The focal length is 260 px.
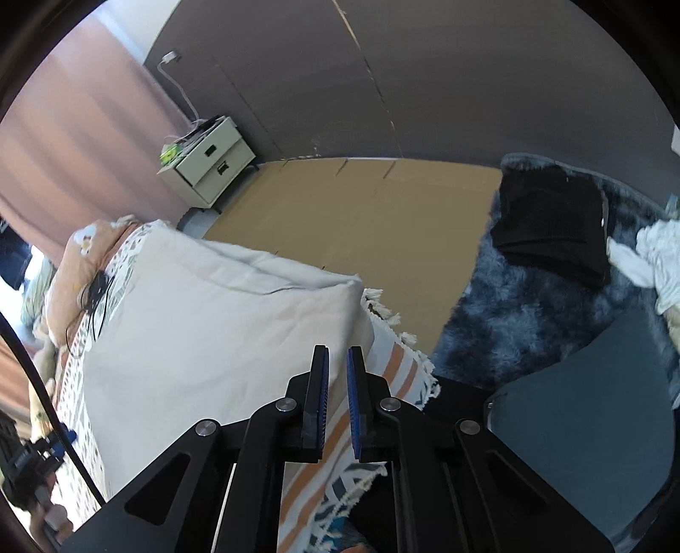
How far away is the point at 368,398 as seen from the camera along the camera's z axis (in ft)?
0.281

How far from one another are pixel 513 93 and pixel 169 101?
1.690 metres

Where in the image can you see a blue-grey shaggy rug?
(531, 306)

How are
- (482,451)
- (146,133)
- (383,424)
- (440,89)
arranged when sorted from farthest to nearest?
(146,133), (440,89), (383,424), (482,451)

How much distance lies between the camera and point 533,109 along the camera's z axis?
509 millimetres

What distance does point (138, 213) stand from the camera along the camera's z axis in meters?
1.159

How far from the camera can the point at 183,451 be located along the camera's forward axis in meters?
0.054

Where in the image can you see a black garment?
(552,217)

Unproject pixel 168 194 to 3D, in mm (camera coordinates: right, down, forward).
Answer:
(-963, -528, 1251)

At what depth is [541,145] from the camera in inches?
23.21

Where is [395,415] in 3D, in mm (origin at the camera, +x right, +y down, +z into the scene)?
(18, 39, 73)

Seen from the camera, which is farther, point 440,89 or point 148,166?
point 148,166

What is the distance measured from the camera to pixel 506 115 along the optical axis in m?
0.591

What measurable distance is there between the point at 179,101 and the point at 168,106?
9.0 centimetres

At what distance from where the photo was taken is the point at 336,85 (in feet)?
2.705

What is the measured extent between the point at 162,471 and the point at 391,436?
66 mm

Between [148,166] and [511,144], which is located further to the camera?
[148,166]

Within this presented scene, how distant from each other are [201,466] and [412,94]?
1.015m

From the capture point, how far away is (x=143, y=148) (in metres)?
1.054

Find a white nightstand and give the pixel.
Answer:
[208, 161]
